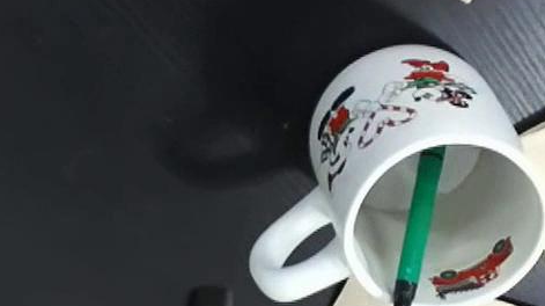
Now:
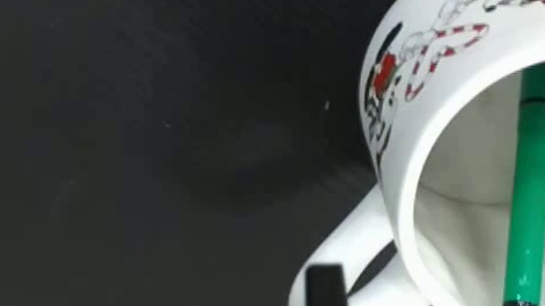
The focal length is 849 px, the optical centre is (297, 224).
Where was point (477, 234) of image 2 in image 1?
[376, 231]
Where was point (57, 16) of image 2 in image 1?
[106, 30]
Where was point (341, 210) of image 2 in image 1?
[285, 201]
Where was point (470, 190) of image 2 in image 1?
[373, 200]
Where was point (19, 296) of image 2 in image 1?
[24, 225]
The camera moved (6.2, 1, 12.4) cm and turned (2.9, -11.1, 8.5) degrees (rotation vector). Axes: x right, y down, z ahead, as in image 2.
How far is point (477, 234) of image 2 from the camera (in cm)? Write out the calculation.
Match in image 1: (376, 231)
Lens distortion: small
With the camera's turn undone = (376, 231) rotated by (-2.9, 11.1, -8.5) degrees = (550, 250)
Disparity in x = 550 - 477 = 73 px
Pixels from centre = 550 - 297 = 253 px
Depth = (focal length × move right - pixels from centre × move ahead) / disparity = (849 × 6.2 - 253 × 12.4) / 73 = (5263.8 - 3137.2) / 73 = 2126.6 / 73 = 29.1 cm
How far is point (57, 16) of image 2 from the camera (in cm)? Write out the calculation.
Match in image 1: (106, 30)
Lens distortion: small
With the camera's turn undone = (106, 30) rotated by (-2.9, 11.1, -8.5) degrees = (252, 96)
Disparity in x = 252 - 57 = 195 px
Pixels from centre = 252 - 297 = -45 px
Depth = (focal length × move right - pixels from centre × move ahead) / disparity = (849 × 6.2 - (-45) × 12.4) / 195 = (5263.8 - (-558)) / 195 = 5821.8 / 195 = 29.9 cm
